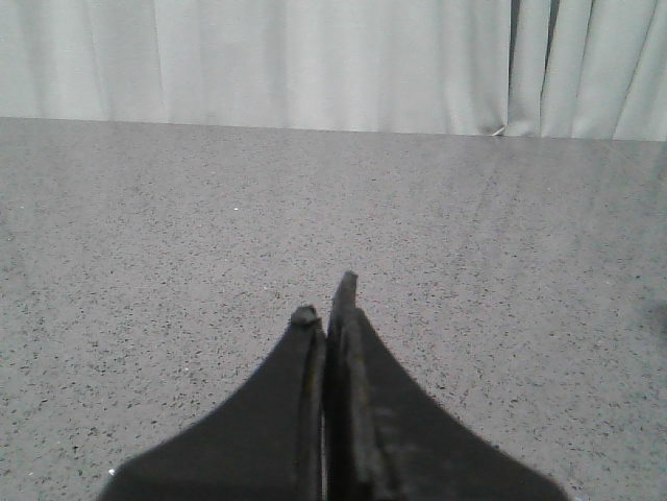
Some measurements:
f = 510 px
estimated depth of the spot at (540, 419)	323 millimetres.
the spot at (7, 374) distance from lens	335 millimetres.
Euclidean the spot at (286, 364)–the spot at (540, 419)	288 millimetres.
